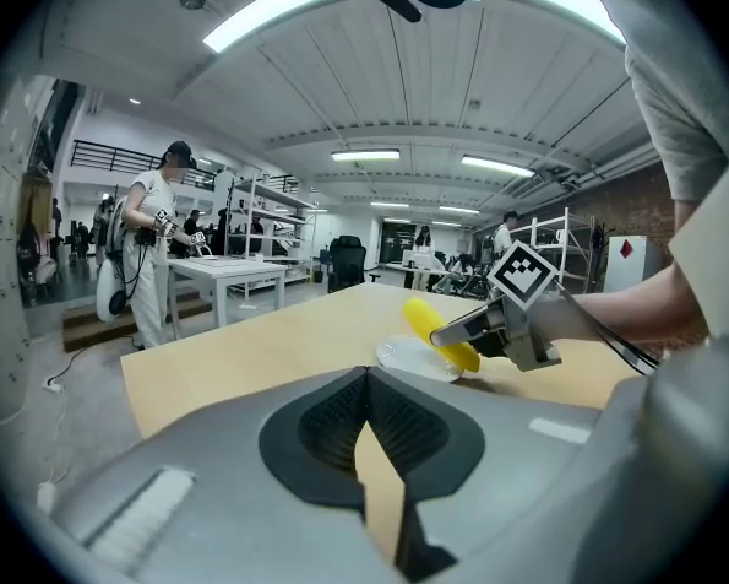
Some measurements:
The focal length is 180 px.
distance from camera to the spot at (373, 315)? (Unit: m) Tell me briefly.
The depth of the spot at (373, 315) is 0.53 metres.

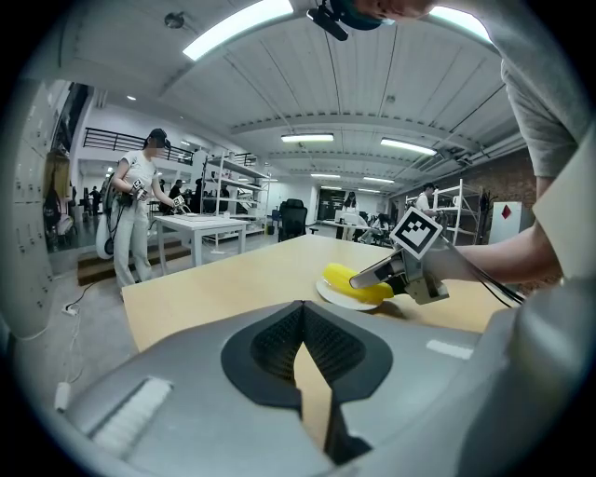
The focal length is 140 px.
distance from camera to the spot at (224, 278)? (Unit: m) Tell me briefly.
The depth of the spot at (224, 278) is 0.30 metres.

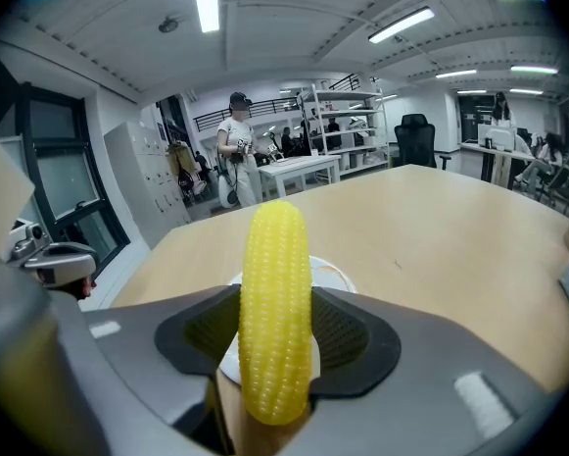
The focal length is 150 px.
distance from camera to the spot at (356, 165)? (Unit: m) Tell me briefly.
The depth of the spot at (356, 165) is 2.91 metres.

